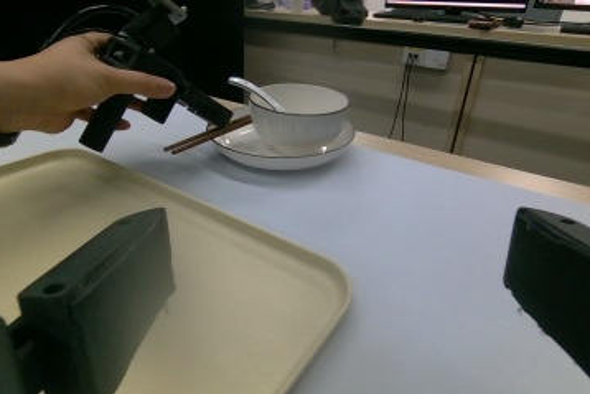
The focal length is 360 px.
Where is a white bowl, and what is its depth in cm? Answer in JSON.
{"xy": [300, 129], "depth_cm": 37.1}
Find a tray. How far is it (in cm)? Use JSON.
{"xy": [259, 302], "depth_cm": 23.6}
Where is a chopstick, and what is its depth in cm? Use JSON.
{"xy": [239, 122], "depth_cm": 43.8}
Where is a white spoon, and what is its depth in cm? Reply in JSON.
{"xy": [238, 81], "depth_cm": 41.5}
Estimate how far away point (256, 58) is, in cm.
181.1
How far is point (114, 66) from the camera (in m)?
0.321
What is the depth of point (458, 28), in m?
1.335
